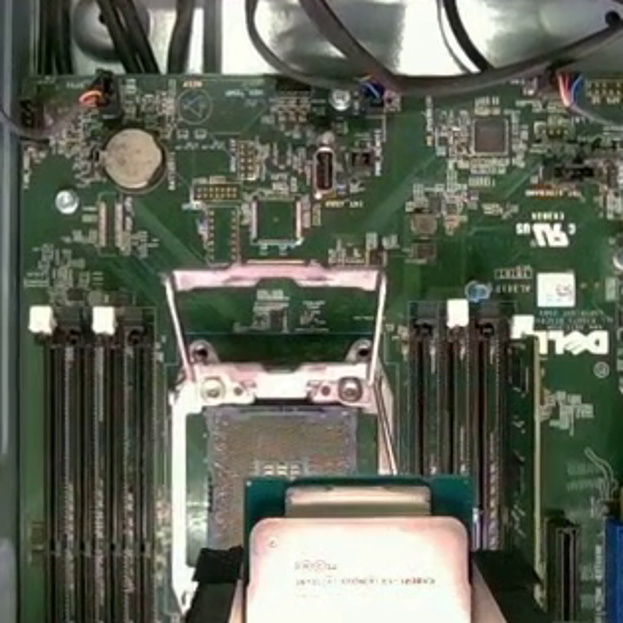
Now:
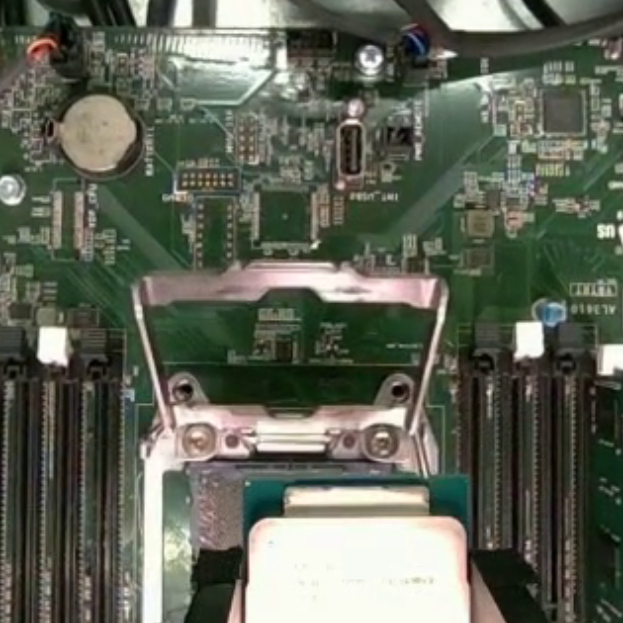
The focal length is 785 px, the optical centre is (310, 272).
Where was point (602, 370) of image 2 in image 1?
[513, 335]
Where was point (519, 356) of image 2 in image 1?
[451, 325]
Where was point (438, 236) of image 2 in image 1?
[393, 233]
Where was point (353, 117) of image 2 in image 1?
[326, 145]
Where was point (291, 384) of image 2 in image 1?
[282, 348]
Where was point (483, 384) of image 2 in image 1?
[427, 346]
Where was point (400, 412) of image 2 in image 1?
[363, 367]
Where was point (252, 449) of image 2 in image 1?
[252, 397]
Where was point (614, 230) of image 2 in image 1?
[529, 228]
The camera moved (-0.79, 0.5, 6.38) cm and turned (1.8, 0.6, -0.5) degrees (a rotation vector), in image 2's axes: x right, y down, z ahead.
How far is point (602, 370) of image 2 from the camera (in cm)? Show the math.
In image 1: (513, 335)
Lens distortion: small
Without the rotation = (513, 335) rotated by (-1.8, -0.6, 0.5) degrees = (504, 361)
Parallax in x = 504 - 602 = -98 px
Pixels from centre = 504 - 310 = 194 px
Depth = (focal length · move right - pixels from centre · move ahead) / parallax = (785 · (-0.79) - 194 · 6.38) / (-98) = (-620.15 - 1237.72) / (-98) = -1857.87 / (-98) = 19.0 cm
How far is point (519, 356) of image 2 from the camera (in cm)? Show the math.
In image 1: (451, 325)
Lens distortion: small
Without the rotation = (451, 325) rotated by (-1.8, -0.6, 0.5) degrees = (442, 351)
Parallax in x = 442 - 519 = -77 px
Pixels from centre = 442 - 310 = 132 px
Depth = (focal length · move right - pixels from centre · move ahead) / parallax = (785 · (-0.79) - 132 · 6.38) / (-77) = (-620.15 - 842.16) / (-77) = -1462.31 / (-77) = 19.0 cm
